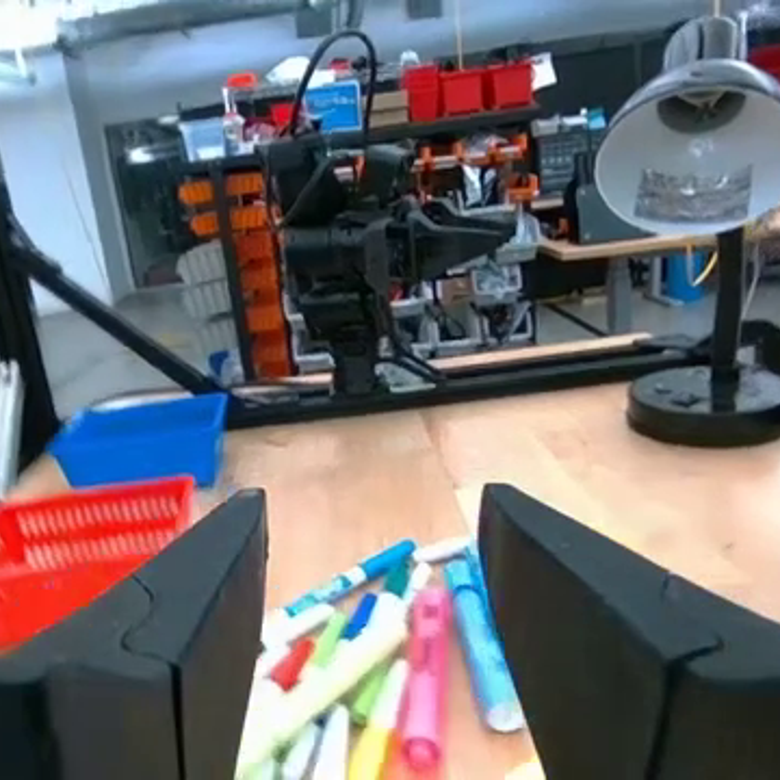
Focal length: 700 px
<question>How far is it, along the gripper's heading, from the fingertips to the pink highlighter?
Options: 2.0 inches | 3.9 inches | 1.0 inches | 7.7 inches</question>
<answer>7.7 inches</answer>
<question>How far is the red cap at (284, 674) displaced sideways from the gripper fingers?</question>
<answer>0.8 inches to the left</answer>
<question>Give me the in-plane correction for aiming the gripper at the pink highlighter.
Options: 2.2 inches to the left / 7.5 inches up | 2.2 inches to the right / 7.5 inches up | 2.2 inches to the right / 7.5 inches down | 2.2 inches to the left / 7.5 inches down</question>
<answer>2.2 inches to the right / 7.5 inches down</answer>
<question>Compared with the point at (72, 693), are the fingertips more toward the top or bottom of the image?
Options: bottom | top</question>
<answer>top</answer>
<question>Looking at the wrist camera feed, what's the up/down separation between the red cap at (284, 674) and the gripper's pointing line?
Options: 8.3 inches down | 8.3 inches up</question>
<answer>8.3 inches down</answer>
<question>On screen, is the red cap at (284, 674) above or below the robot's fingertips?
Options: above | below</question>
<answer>below</answer>
